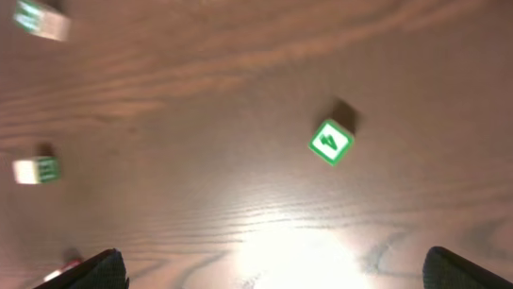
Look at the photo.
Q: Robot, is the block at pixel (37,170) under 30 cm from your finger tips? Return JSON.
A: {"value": false}
